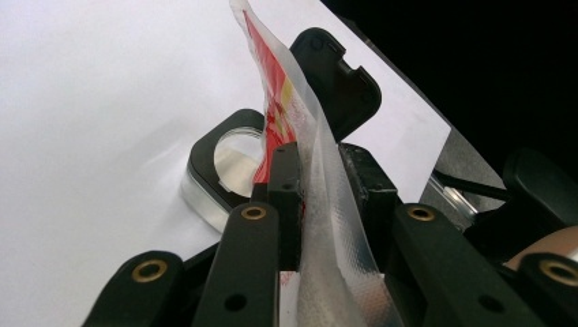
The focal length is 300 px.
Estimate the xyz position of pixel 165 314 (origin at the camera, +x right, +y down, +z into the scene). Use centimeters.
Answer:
(-2.2, 2.7, 5.3)

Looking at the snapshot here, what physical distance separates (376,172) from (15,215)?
26.4 cm

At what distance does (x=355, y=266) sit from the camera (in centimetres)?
7.2

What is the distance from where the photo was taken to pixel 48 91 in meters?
0.255

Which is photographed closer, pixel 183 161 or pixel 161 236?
pixel 161 236

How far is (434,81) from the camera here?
1084mm

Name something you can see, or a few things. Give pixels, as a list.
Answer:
- plastic pouch (293,130)

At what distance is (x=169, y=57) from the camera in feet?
1.031

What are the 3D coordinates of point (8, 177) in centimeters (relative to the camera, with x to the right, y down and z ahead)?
(-21.3, 1.1, 22.3)

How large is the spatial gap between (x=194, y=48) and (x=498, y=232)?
450 mm

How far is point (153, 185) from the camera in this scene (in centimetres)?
26.4

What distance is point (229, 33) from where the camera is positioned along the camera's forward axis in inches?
14.10

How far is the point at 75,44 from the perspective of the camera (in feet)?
0.915

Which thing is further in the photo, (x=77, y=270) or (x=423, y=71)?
(x=423, y=71)

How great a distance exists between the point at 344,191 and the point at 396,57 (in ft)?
3.805

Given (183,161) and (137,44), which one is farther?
(137,44)

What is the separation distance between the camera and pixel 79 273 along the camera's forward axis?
0.222 m

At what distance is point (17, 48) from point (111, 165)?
13.2cm
